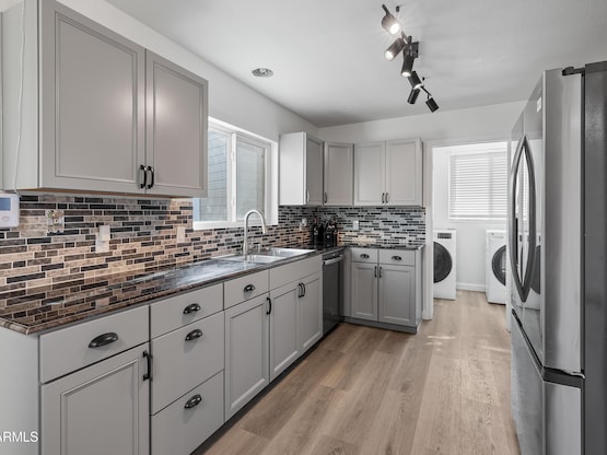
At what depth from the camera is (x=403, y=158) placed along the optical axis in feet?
12.0

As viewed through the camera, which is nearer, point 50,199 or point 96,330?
point 96,330

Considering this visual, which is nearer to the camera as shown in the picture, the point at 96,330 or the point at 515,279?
the point at 96,330

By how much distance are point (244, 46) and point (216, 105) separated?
0.52 meters

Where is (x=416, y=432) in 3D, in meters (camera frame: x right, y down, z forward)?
(0.65, 1.18, 1.90)

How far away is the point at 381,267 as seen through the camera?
3547 millimetres

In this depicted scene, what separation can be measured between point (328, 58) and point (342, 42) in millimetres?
256

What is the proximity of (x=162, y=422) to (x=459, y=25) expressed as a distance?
2.68 meters

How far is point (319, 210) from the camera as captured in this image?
4475mm

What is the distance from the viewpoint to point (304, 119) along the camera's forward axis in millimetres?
4063

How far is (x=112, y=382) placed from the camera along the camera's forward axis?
1277mm

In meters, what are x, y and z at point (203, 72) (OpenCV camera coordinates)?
(-0.74, -1.16, 2.49)

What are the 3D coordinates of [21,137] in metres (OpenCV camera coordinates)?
(-1.15, -0.37, 1.37)

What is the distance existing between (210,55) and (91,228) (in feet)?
4.86

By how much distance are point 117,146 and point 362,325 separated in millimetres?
2994

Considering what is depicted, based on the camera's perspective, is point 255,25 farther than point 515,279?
Yes

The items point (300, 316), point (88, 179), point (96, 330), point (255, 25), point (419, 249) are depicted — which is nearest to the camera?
point (96, 330)

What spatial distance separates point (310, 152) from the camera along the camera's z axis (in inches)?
140

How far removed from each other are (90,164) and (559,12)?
2.61 metres

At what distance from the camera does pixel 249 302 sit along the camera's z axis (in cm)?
207

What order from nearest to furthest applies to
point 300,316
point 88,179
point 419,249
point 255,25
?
point 88,179 < point 255,25 < point 300,316 < point 419,249

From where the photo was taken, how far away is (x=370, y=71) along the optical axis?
2657 mm

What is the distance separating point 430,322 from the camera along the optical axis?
12.6ft
